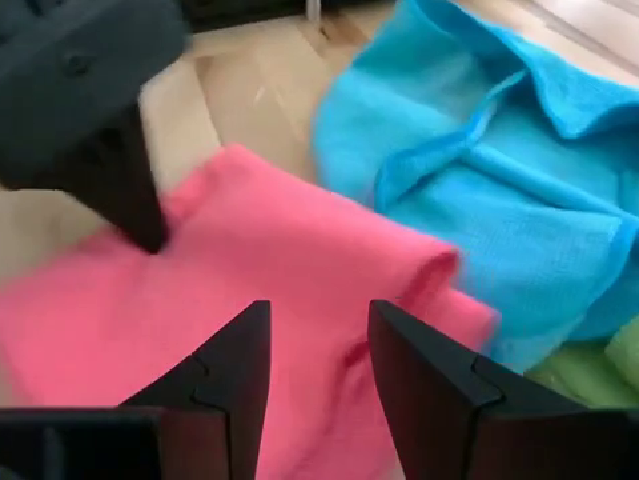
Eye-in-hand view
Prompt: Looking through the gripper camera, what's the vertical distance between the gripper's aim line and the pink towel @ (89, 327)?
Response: down by 3.8 centimeters

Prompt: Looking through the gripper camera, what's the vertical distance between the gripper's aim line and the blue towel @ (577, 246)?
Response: up by 0.3 centimeters

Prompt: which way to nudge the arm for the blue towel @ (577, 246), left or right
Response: right

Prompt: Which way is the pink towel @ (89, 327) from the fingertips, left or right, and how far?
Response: left by 9.1 centimeters

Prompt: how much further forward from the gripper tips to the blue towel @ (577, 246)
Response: 4.1 centimeters

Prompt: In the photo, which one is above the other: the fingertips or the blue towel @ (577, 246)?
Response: the blue towel @ (577, 246)

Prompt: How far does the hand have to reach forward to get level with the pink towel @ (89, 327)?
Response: 5.6 centimeters

